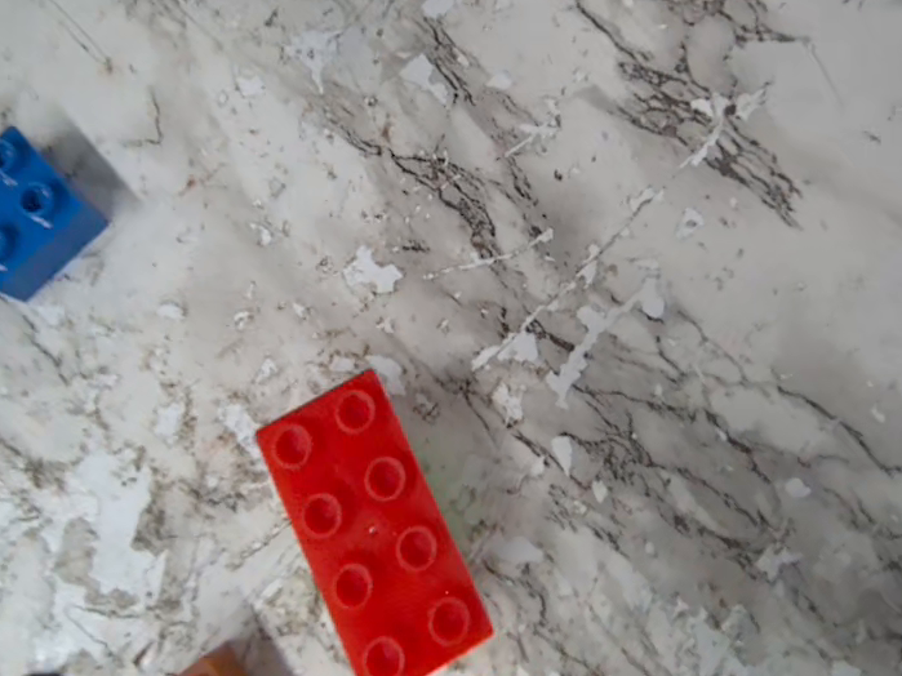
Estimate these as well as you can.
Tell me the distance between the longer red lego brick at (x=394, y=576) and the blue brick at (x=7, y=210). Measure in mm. 138 mm
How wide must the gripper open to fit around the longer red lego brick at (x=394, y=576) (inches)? 1.2 in
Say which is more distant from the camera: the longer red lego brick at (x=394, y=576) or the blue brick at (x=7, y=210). the blue brick
